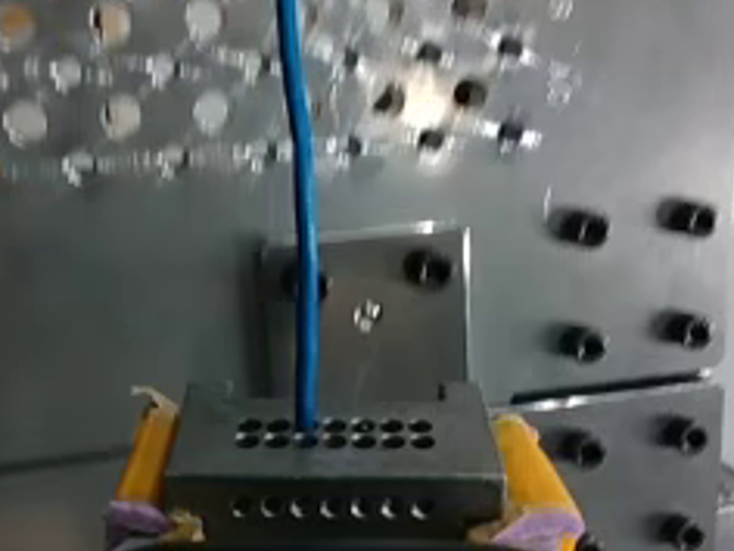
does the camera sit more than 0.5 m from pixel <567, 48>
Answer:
no
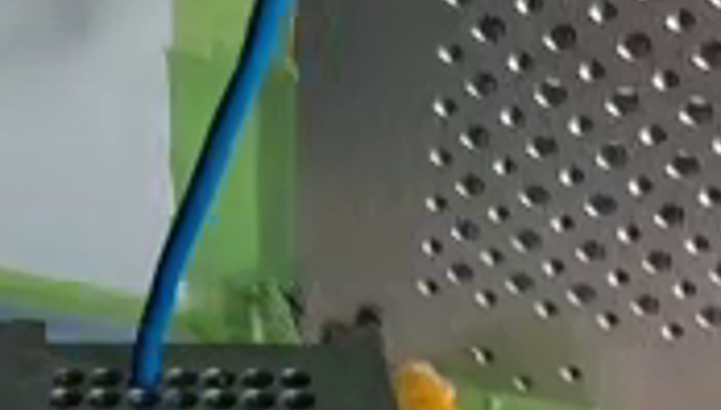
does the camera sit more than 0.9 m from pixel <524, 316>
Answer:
no
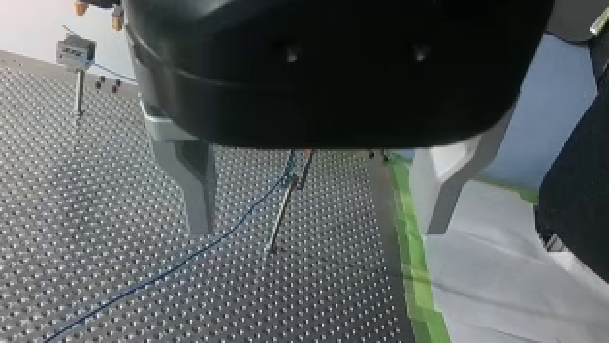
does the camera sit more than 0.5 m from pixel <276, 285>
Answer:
yes
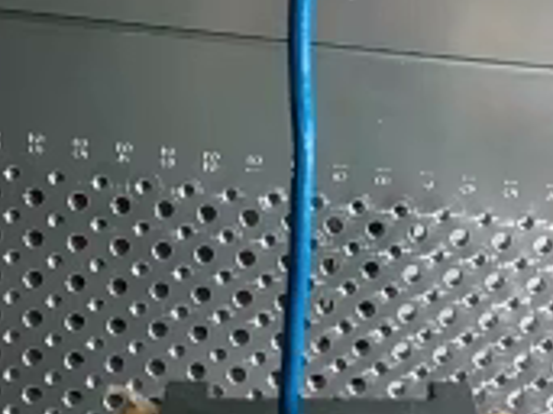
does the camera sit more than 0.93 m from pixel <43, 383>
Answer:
no
